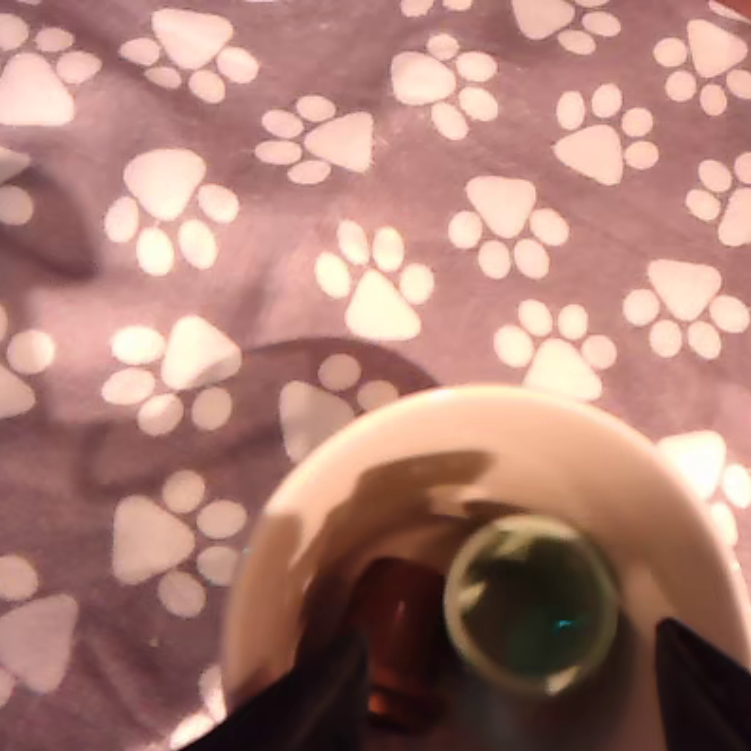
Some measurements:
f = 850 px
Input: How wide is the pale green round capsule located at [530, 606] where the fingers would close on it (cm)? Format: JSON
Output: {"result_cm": 3.8}
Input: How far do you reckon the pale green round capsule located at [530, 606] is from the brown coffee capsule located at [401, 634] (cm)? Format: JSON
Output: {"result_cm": 3.1}
